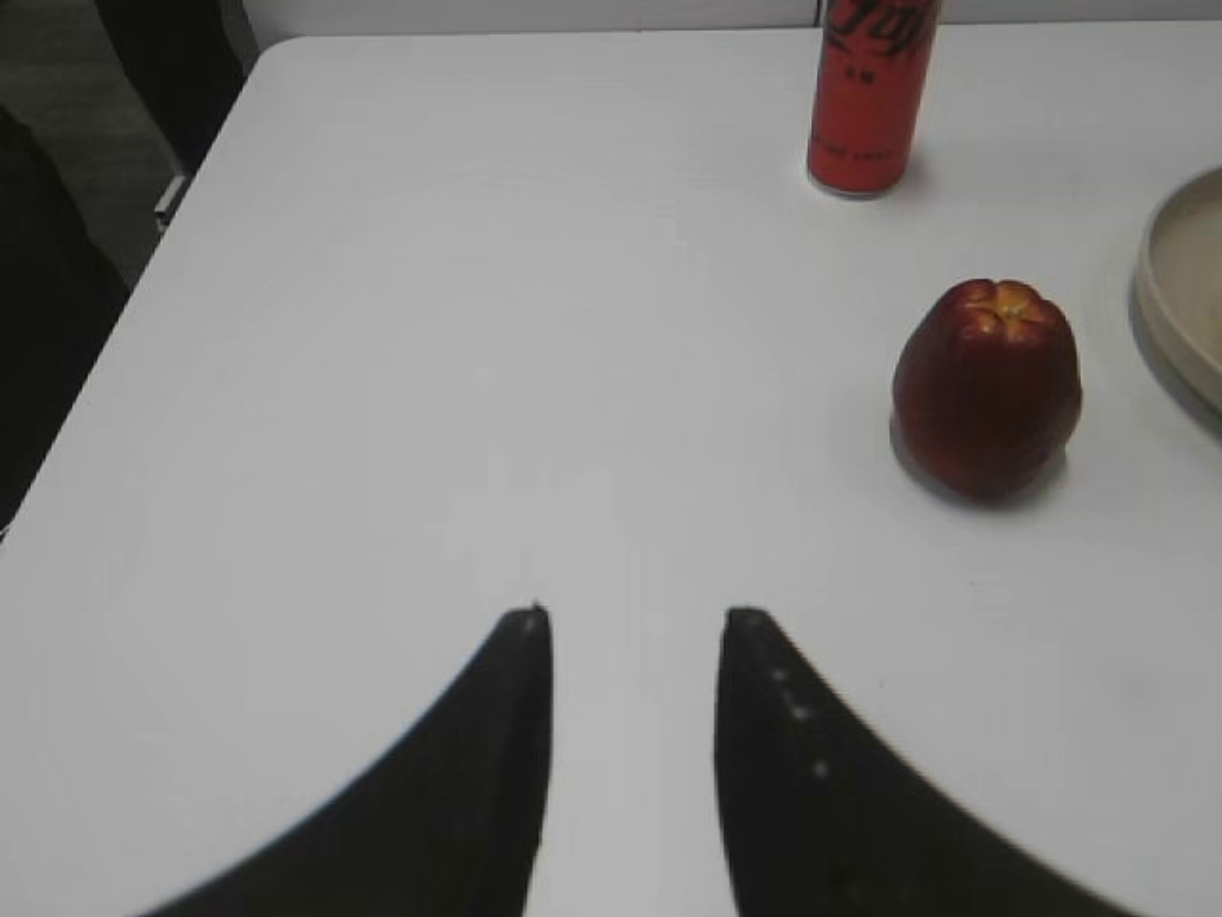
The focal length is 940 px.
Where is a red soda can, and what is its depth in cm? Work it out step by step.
Position in the image: (871, 90)
Opposite edges: (816, 89), (920, 101)
Apparent size = sqrt((920 - 816)^2 + (101 - 89)^2) = 105 px
Actual size: about 5.2 cm
Depth = focal length * actual size / apparent size = 940 * 5.2 / 105 = 46.6 cm
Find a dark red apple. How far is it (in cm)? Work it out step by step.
Position in the image: (988, 386)
Opposite edges: (982, 505), (992, 279)
Apparent size = sqrt((992 - 982)^2 + (505 - 279)^2) = 226 px
Actual size: about 9.0 cm
Depth = focal length * actual size / apparent size = 940 * 9.0 / 226 = 37.4 cm
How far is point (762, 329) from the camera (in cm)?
44.8
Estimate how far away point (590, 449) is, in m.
0.40
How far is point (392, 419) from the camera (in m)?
0.42
